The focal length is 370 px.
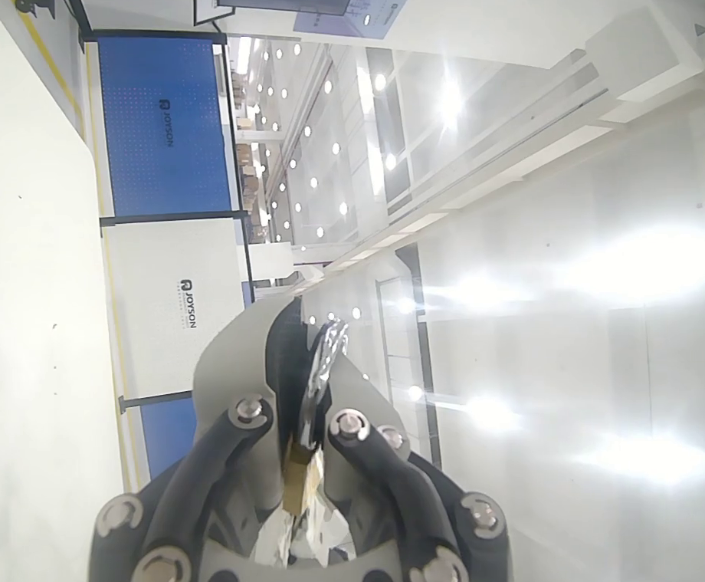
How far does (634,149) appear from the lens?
3.537 m

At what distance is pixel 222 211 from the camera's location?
10.049 ft

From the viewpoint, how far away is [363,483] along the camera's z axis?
0.079 m

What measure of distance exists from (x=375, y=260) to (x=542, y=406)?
3235 mm

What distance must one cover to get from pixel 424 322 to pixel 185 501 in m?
5.423

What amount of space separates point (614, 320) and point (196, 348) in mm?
3795

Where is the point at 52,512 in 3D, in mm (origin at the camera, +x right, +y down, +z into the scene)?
(-284, 208, 286)

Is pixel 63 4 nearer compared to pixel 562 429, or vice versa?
pixel 63 4

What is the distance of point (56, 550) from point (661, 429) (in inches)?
171.87

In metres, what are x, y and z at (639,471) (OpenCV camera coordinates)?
(2.660, 1.650, 3.360)

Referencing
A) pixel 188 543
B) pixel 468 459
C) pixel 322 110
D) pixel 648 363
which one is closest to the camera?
pixel 188 543

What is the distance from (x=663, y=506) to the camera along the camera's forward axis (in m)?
3.191

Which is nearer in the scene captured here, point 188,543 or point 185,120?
point 188,543

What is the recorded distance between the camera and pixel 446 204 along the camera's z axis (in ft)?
15.158

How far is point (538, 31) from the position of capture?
10.833ft

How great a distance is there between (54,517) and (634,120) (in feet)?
15.138

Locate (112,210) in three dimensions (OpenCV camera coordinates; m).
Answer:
(-1.911, -0.656, 2.785)

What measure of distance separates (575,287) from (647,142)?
1372 millimetres

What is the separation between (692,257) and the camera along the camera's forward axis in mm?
3212

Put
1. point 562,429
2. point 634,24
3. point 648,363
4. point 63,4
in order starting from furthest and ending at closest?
1. point 562,429
2. point 648,363
3. point 634,24
4. point 63,4

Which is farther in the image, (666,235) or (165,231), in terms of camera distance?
(666,235)

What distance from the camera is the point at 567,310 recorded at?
12.805 feet

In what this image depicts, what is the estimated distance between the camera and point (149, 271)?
9.287ft
